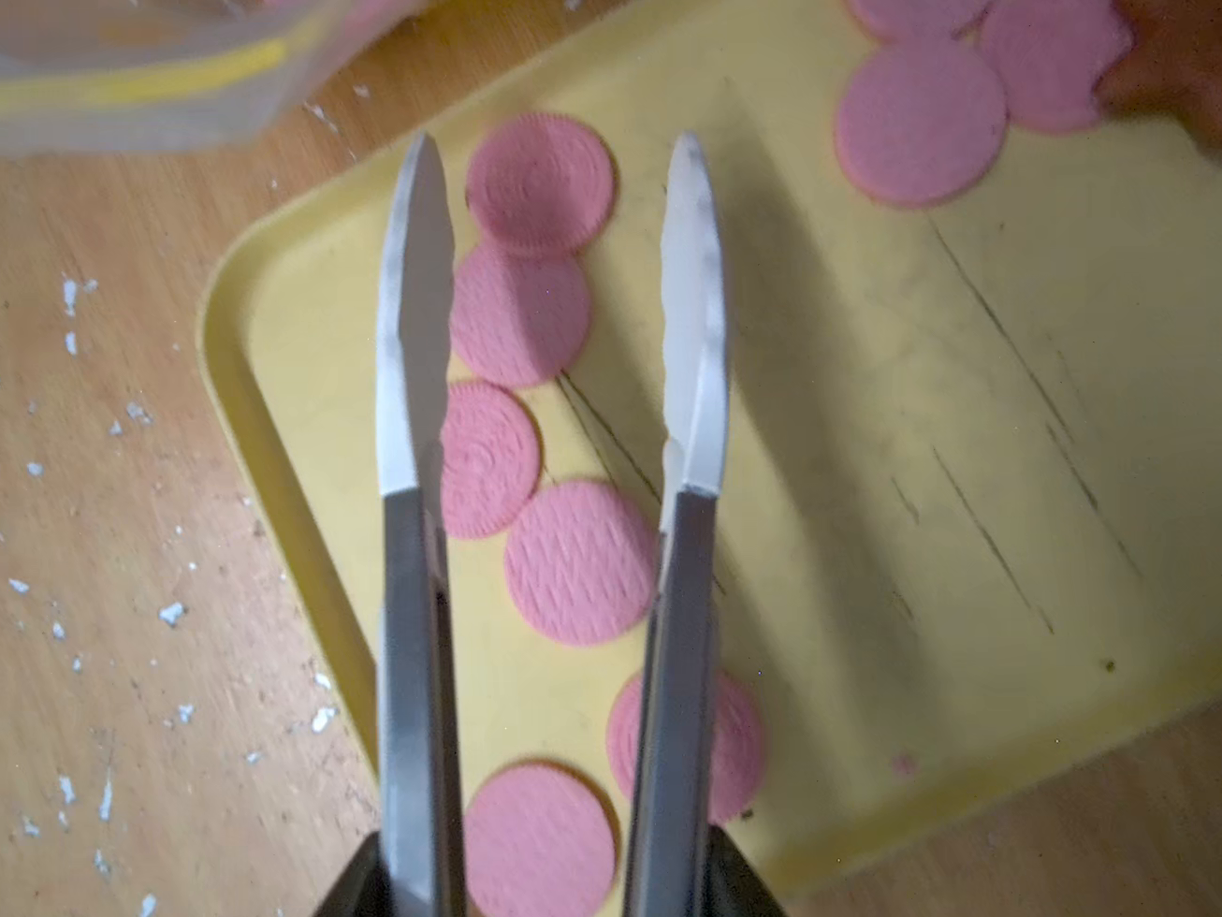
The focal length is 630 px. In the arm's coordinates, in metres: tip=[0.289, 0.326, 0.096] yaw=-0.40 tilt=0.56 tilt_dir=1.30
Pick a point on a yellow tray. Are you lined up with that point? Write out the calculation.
Yellow tray: at (1069, 499)
Where the gripper would land: (556, 722)
Gap right in the picture ≈ 0.137 m
Gap up in the picture ≈ 0.059 m
Picture right, in the arm's axes = (cos(yaw), sin(yaw)) = (cos(-0.40), sin(-0.40)) = (0.921, -0.389)
Picture up, in the arm's axes = (-sin(yaw), cos(yaw)) = (0.389, 0.921)
Move = gap right × picture right + gap up × picture up = 0.137 × (0.921, -0.389) + 0.059 × (0.389, 0.921) = (0.149, 0.001) m
Target = tip + move = (0.289, 0.326) + (0.149, 0.001) = (0.438, 0.327) m
Distance to move = √(0.149² + 0.001²) = 0.149 m
Lined up (within 0.02 m)? 0.149 ≥ 0.02, so no
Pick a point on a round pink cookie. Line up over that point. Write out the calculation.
Round pink cookie: at (583, 538)
Where the gripper would land: (556, 722)
Gap right in the picture ≈ 0.009 m
Gap up in the picture ≈ 0.049 m
Picture right, in the arm's axes = (cos(yaw), sin(yaw)) = (cos(-0.40), sin(-0.40)) = (0.921, -0.389)
Picture up, in the arm's axes = (-sin(yaw), cos(yaw)) = (0.389, 0.921)
Move = gap right × picture right + gap up × picture up = 0.009 × (0.921, -0.389) + 0.049 × (0.389, 0.921) = (0.027, 0.042) m
Target = tip + move = (0.289, 0.326) + (0.027, 0.042) = (0.316, 0.368) m
Distance to move = √(0.027² + 0.042²) = 0.050 m
Lined up before the move (within 0.02 m)? 0.050 ≥ 0.02, so no
